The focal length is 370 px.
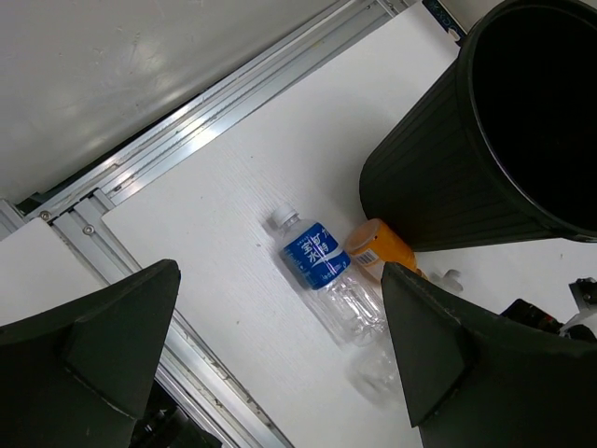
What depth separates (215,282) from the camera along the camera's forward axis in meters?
0.474

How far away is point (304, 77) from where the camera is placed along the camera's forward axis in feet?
1.886

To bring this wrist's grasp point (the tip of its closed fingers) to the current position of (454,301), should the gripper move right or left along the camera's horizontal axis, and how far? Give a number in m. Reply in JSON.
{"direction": "right", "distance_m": 0.049}

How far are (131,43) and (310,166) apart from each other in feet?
0.903

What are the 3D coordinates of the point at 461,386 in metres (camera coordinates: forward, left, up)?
(0.080, -0.037, -0.035)

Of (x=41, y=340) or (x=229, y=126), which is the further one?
(x=229, y=126)

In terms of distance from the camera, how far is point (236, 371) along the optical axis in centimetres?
45.7

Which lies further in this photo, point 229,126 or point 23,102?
point 229,126

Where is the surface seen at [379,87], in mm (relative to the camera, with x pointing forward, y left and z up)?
(600, -144, 231)

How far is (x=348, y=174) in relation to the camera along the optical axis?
554mm

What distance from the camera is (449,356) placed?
85 millimetres

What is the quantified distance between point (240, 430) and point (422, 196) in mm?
358

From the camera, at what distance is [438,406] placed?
0.301ft

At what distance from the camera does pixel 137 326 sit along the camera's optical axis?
11.2cm

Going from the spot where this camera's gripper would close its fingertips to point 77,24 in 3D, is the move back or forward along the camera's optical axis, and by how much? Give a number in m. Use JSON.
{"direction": "forward", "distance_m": 0.152}

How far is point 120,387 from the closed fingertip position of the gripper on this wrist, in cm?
7.0

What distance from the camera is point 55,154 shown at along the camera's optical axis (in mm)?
435

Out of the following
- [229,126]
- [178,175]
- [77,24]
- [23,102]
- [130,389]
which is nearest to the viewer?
[130,389]

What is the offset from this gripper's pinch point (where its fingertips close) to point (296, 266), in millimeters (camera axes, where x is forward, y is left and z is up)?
(327, -11, -34)

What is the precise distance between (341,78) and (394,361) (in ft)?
1.434

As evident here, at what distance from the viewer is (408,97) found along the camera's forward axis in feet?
2.004

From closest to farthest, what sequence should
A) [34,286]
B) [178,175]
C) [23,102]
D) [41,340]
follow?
1. [41,340]
2. [23,102]
3. [34,286]
4. [178,175]

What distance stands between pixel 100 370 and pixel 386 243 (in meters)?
0.413

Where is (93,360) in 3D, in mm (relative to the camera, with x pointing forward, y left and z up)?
(88, 48, -32)

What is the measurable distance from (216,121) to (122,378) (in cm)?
47.3

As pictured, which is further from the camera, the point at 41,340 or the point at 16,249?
the point at 16,249

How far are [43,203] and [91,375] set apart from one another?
1.569 ft
